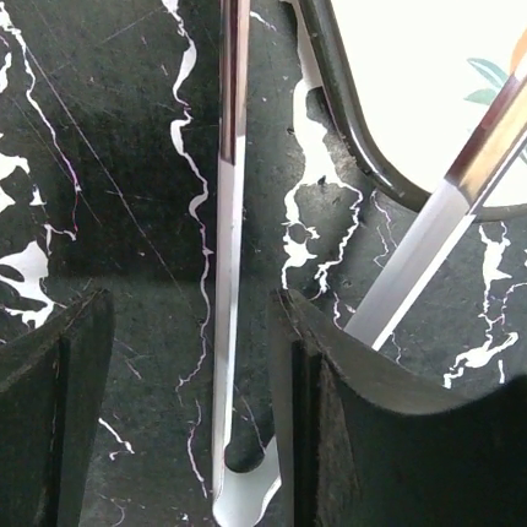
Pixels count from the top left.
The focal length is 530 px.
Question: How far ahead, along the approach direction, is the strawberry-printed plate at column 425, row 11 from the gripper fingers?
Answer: About 4.8cm, forward only.

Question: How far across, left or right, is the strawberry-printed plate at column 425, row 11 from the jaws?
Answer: That's 6.2cm to the right.

